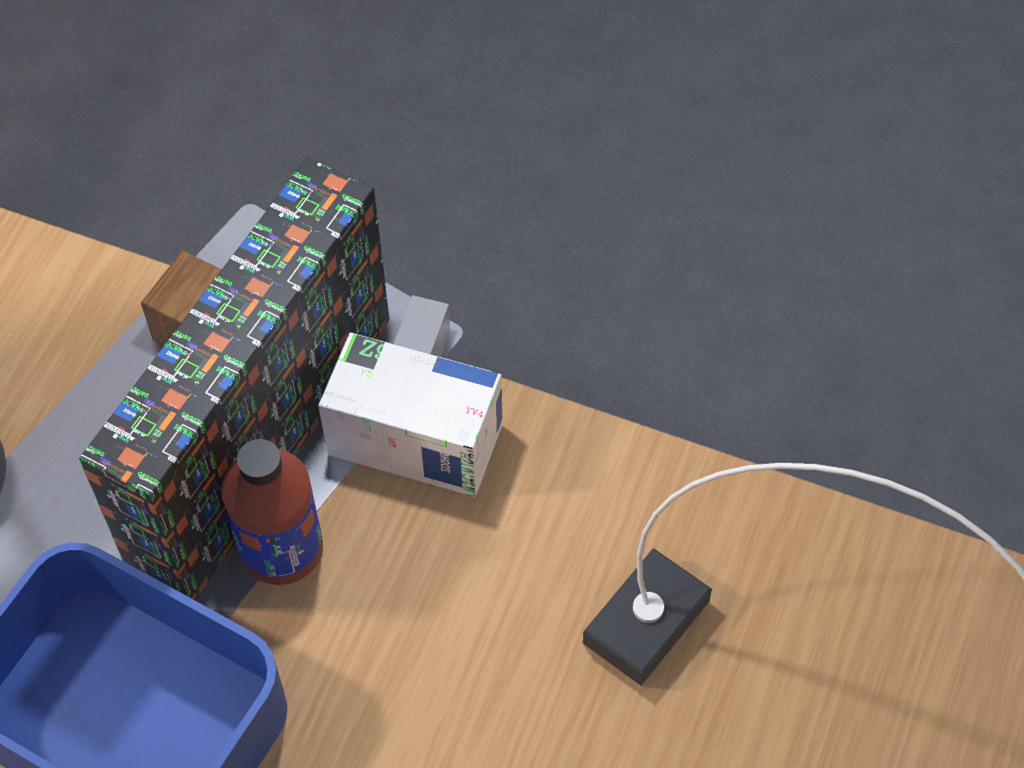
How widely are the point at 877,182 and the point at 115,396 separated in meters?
1.433

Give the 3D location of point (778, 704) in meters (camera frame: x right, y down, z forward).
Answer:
(0.194, 0.234, 1.394)

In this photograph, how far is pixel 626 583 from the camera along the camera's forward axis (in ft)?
4.642

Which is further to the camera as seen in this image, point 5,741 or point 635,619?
point 635,619

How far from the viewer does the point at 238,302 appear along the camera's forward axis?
1356 millimetres

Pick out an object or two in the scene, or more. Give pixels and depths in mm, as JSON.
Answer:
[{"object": "bottle", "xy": [272, 513], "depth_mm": 1355}]

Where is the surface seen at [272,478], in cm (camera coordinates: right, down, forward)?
(-16.8, 6.6, 133.9)

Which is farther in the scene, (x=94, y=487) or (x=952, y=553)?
(x=952, y=553)

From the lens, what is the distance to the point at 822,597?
4.715 feet

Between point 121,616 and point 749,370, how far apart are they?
1.254 metres

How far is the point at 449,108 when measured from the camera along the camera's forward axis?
2736 millimetres

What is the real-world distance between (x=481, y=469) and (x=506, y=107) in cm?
134.6

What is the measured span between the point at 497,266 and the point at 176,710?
4.232 ft

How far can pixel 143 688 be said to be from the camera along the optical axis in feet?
4.593

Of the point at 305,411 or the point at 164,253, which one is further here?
the point at 164,253

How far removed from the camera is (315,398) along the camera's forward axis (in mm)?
1485

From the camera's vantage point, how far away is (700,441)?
245.8 cm

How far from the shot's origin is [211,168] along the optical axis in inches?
105.73
